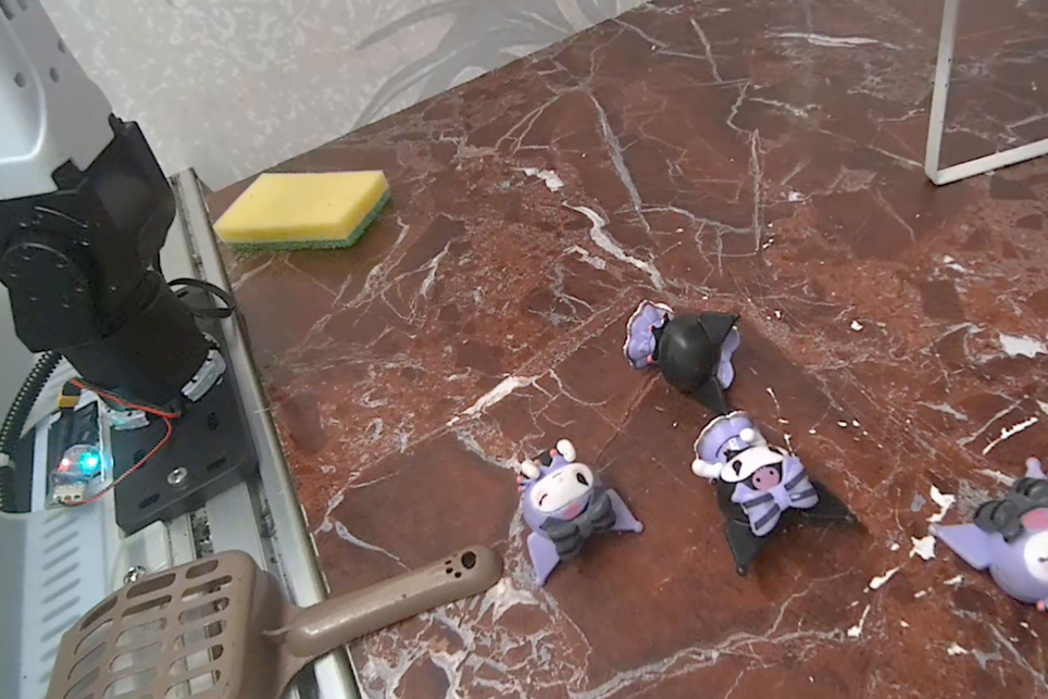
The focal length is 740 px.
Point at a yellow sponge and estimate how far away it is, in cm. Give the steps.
Pixel: (302, 208)
Edges: (221, 213), (382, 210)
Size in pixels = √((382 − 221)² + (213 − 210)²) = 161 px
Actual size ≈ 12.7 cm
Depth = focal length × actual size / size in pixels = 740 × 12.7 / 161 = 58.4 cm
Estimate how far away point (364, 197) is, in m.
0.549
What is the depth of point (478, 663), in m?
0.300
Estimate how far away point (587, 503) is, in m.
0.314
